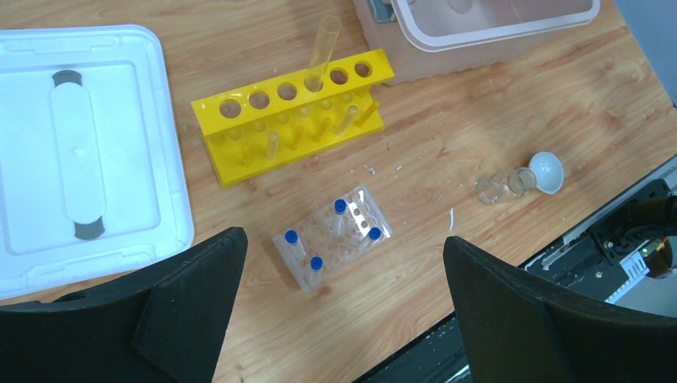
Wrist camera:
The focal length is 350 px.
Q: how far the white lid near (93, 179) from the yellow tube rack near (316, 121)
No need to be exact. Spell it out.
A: twenty-seven centimetres
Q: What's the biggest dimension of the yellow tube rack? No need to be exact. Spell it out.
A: twenty-three centimetres
